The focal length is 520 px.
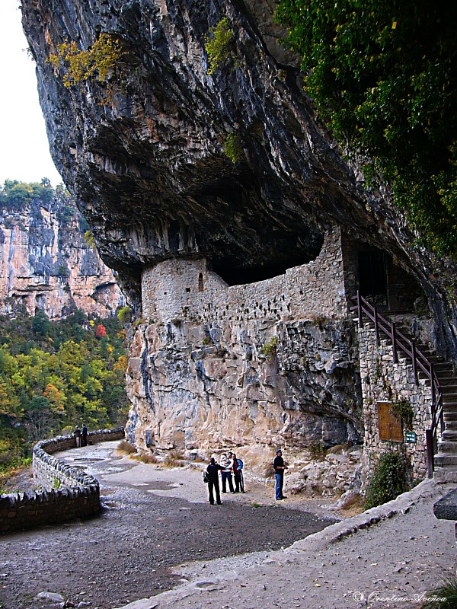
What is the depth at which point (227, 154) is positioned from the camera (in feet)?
43.4

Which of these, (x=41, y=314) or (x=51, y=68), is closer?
(x=51, y=68)

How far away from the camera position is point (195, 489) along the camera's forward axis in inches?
596

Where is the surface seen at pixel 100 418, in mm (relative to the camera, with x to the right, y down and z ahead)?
(-12761, 11322, 51469)

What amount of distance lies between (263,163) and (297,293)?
3.88m

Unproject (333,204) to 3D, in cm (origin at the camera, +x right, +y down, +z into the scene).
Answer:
(254, -243, 1257)

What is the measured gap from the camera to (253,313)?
16969mm

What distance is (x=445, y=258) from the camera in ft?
27.8

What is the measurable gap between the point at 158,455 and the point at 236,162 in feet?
41.2

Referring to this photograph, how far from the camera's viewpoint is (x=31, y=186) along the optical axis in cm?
7912

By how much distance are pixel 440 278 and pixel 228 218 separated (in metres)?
9.96

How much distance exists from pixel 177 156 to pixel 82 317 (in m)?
62.3

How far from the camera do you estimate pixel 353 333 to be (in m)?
13.3

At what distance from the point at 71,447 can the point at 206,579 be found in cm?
2495

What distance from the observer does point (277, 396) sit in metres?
16.2

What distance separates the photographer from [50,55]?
1545 cm

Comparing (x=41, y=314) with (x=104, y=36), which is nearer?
(x=104, y=36)

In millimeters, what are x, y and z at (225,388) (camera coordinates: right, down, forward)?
(-96, 3038, 18688)

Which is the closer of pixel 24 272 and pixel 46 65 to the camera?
pixel 46 65

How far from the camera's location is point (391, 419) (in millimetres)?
11031

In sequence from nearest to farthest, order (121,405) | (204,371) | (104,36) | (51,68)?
(104,36) → (51,68) → (204,371) → (121,405)

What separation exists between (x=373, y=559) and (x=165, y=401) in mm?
16319

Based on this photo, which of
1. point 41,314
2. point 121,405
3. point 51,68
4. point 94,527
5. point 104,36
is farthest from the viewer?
point 41,314
